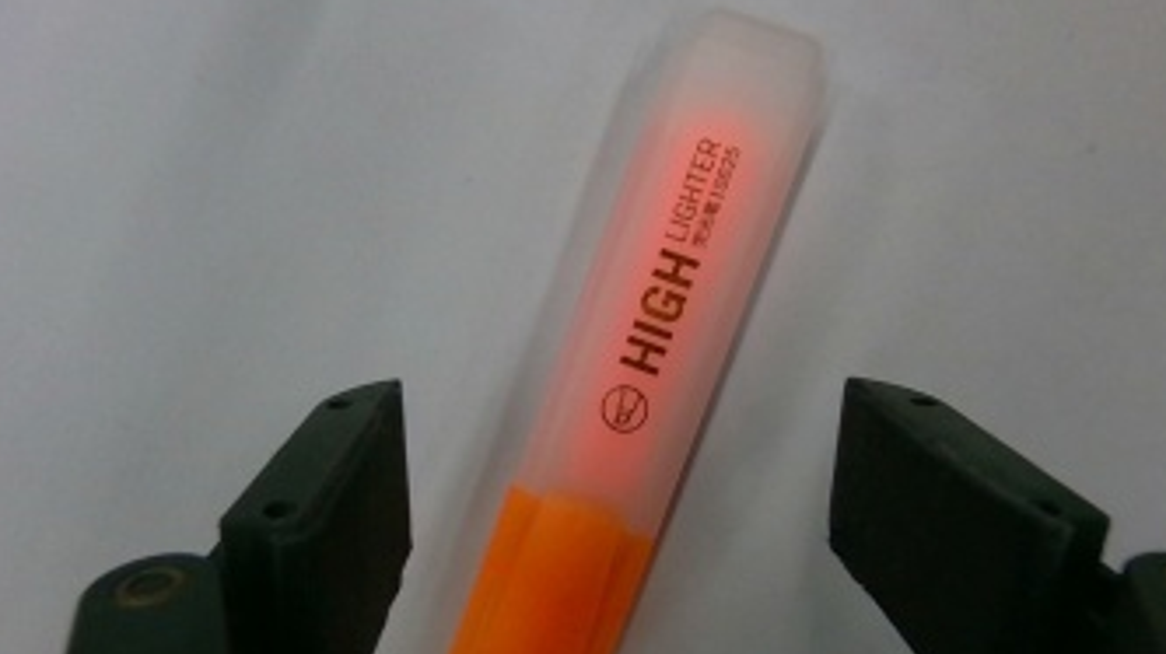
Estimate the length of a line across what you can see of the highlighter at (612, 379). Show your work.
True span ≈ 2.5 cm
Edge pixels: (558, 358), (705, 415)
Span in the image = √((705 - 558)² + (415 - 358)²) = 158 px
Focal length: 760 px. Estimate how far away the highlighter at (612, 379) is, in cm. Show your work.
Distance from the camera = focal length · true span / span in the image = 760 · 2.5 / 158 = 12.0 cm
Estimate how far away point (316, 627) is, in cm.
6.7
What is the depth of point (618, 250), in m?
0.119
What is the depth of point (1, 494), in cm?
13.8
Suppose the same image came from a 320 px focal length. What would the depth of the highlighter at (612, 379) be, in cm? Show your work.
Distance from the camera = focal length · true span / span in the image = 320 · 2.5 / 158 = 5.1 cm
